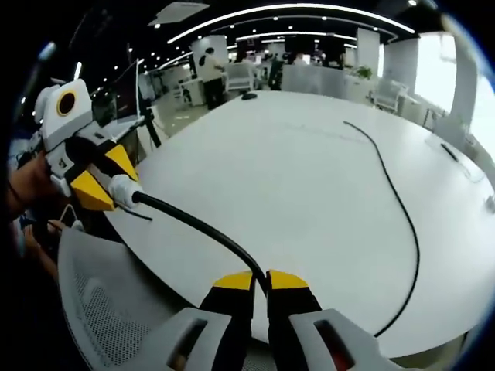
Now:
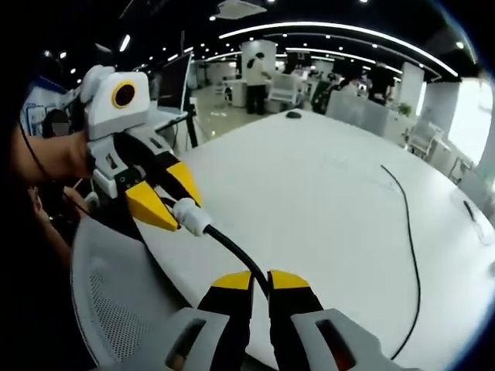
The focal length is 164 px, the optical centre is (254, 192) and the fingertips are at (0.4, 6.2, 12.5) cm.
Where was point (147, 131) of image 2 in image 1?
[92, 128]
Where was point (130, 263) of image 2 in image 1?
[114, 265]
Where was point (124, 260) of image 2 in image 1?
[108, 263]
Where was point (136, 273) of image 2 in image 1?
[121, 274]
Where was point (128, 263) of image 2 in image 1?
[112, 265]
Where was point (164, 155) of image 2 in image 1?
[105, 144]
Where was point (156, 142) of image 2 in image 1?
[99, 135]
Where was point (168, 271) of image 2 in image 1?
[156, 269]
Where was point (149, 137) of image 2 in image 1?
[93, 133]
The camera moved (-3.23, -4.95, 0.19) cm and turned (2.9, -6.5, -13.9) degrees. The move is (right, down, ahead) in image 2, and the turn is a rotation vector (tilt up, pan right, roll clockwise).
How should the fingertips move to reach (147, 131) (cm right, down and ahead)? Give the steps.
In image 1: (92, 128)
Lens distortion: too large to triangulate
Depth ≈ 14.3 cm
Right of the camera ≈ -11.9 cm
Down from the camera ≈ -6.8 cm
Offset = (right, down, depth) - fingertips = (-11.9, -6.8, 14.3) - (0.4, 6.2, 12.5) = (-12.3, -13.0, 1.8) cm
Between the fingers? no
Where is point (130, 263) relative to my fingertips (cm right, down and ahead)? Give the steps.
In image 1: (114, 265)
Lens distortion: too large to triangulate
Depth ≈ 21.8 cm
Right of the camera ≈ -23.2 cm
Down from the camera ≈ 13.3 cm
Offset = (right, down, depth) - fingertips = (-23.2, 13.3, 21.8) - (0.4, 6.2, 12.5) = (-23.6, 7.1, 9.3) cm
Between the fingers? no
